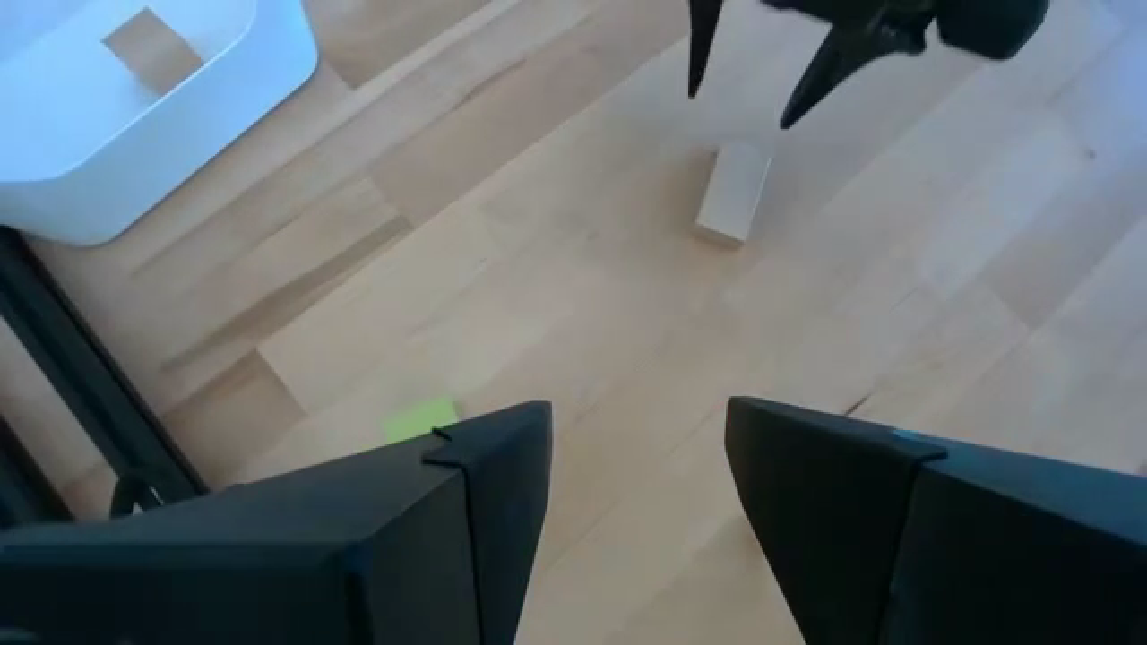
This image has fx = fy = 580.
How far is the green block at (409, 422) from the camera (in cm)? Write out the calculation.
Real size ≈ 3.8 cm
Edge pixels: (384, 431), (454, 408)
Size in pixels = √((454 - 384)² + (431 - 408)²) = 74 px
Depth = focal length × real size / size in pixels = 580 × 3.8 / 74 = 29.8 cm
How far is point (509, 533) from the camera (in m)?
0.079
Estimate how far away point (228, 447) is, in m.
0.297
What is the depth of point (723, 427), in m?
0.322
